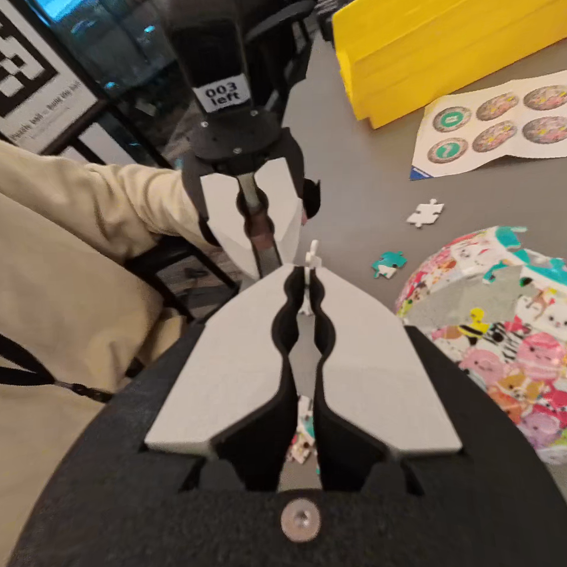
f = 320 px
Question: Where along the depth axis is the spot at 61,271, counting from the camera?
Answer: From the lens, the spot at 61,271 is about 40.9 cm away.

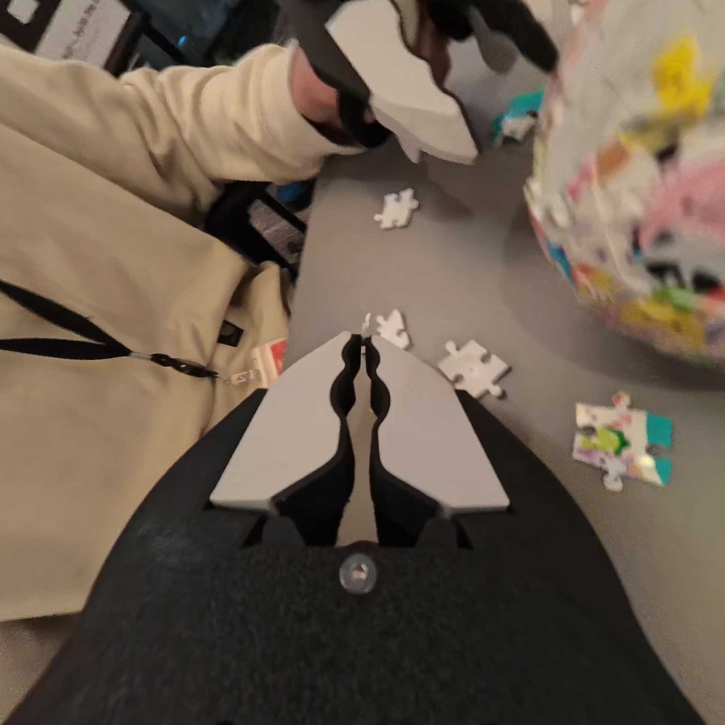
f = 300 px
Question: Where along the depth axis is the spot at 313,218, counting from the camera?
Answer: From the lens, the spot at 313,218 is about 31.4 cm away.

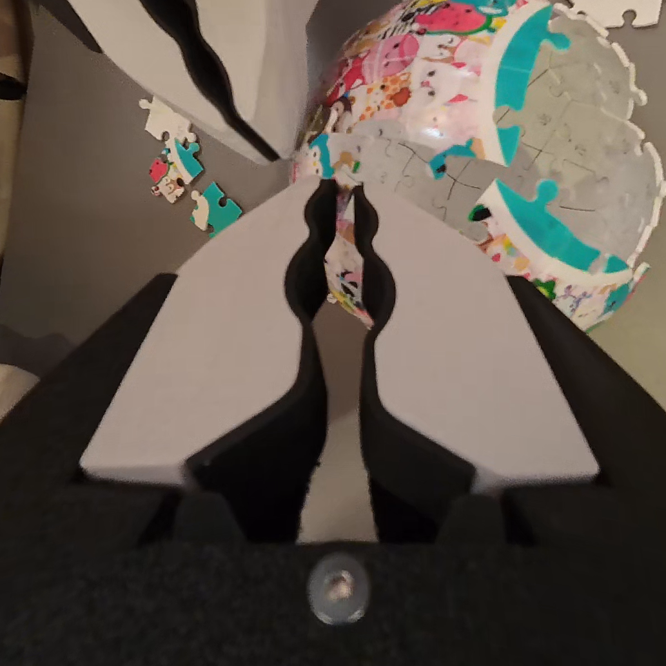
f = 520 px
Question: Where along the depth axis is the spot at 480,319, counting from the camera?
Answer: From the lens, the spot at 480,319 is about 8.6 cm away.

